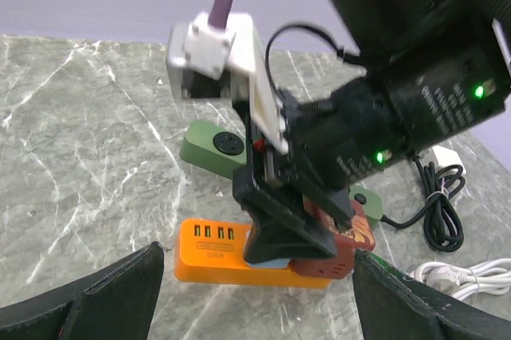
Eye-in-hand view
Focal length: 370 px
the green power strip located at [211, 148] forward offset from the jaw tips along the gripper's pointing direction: 23.0cm
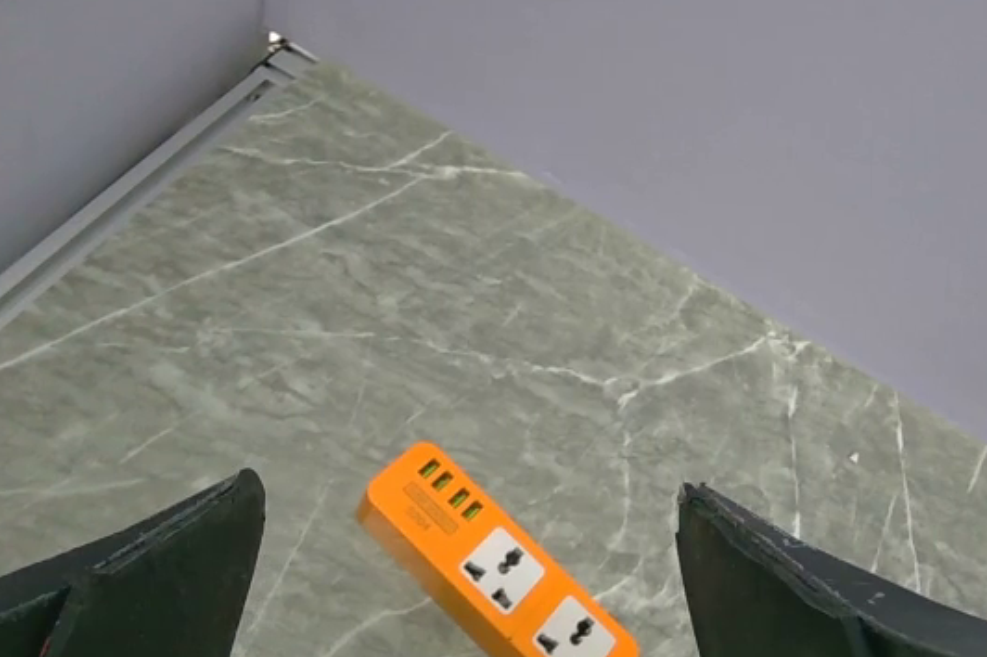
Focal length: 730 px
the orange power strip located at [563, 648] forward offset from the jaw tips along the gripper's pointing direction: 5.5cm
